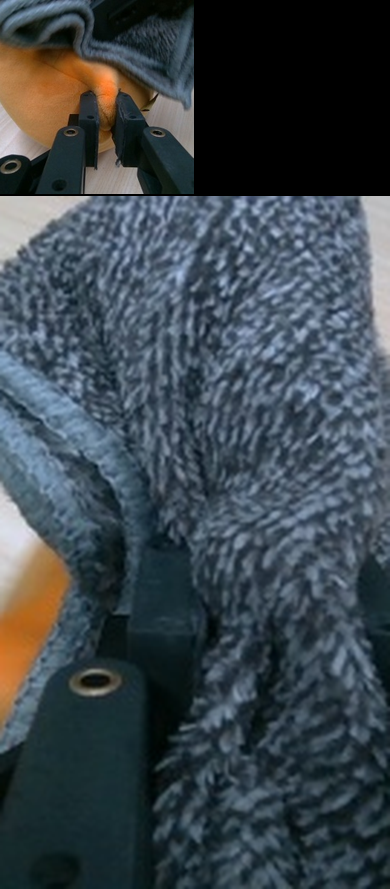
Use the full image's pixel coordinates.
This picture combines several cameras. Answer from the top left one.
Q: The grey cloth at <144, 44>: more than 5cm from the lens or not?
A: Yes.
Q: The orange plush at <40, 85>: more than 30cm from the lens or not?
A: No.
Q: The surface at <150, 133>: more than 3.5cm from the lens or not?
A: Yes.
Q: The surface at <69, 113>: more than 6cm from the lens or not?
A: Yes.
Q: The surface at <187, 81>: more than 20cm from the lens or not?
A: No.
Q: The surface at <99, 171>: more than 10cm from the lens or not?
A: Yes.
